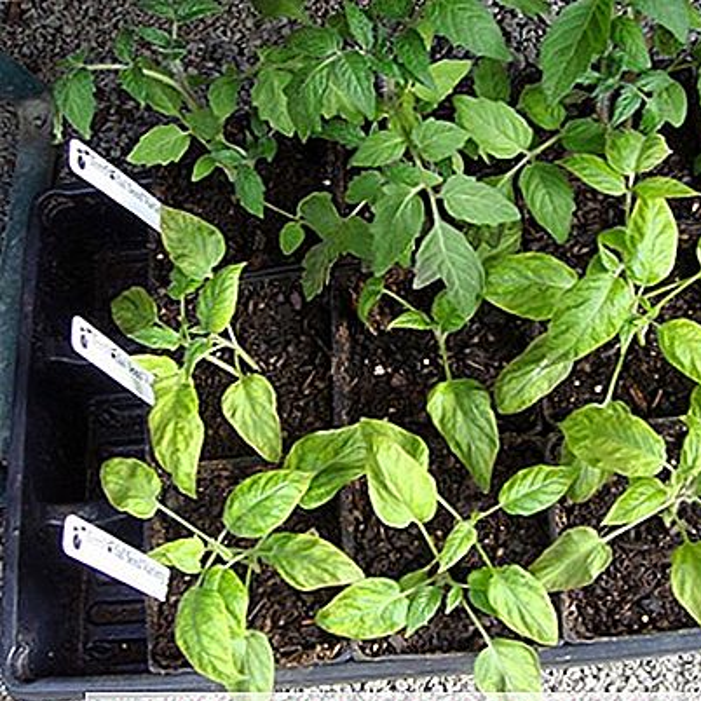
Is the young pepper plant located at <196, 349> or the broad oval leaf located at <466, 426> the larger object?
young pepper plant
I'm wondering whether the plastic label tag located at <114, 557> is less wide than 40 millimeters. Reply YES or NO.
YES
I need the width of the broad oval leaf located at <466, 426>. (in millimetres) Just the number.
25
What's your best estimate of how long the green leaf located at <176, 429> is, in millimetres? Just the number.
52
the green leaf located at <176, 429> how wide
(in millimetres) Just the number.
24
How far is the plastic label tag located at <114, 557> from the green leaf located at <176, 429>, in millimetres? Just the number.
63
